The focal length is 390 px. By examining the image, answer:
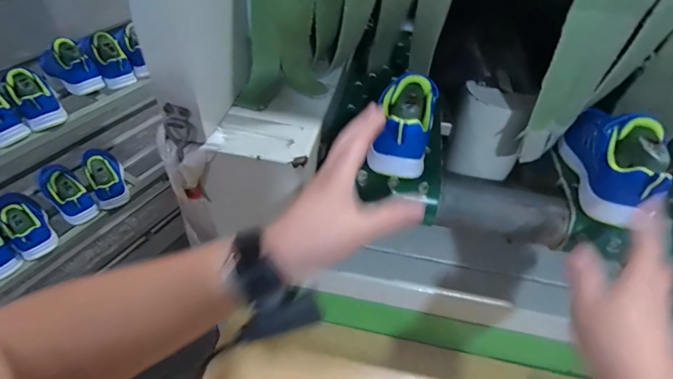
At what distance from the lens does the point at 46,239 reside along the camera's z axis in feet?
2.555

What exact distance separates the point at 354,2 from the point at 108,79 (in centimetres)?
60.6

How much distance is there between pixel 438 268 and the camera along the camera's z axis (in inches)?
19.72

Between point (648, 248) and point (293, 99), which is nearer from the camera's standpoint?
point (648, 248)

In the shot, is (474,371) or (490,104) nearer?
(490,104)

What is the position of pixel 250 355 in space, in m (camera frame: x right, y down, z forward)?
(-0.111, 0.216, 0.508)

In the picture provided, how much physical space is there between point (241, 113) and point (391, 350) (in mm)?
380

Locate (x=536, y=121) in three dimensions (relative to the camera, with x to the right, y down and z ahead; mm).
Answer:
(219, -74, 427)

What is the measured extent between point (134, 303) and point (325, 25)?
0.329 metres

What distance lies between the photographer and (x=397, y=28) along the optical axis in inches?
19.72

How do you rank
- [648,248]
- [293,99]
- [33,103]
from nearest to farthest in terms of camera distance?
[648,248]
[293,99]
[33,103]

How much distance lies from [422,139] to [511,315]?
24.8 centimetres

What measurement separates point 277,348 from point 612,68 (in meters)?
0.508

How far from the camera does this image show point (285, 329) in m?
0.330

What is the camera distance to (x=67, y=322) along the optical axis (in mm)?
280

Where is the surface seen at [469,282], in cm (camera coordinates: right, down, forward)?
(16.8, 11.7, 49.0)

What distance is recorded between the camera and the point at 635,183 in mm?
366

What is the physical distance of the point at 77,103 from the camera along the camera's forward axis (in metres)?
0.785

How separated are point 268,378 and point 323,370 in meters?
0.072

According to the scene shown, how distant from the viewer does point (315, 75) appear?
0.476 m

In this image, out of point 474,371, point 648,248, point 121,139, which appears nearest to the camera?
point 648,248

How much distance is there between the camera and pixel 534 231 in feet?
1.420

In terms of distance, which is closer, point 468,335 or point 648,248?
point 648,248
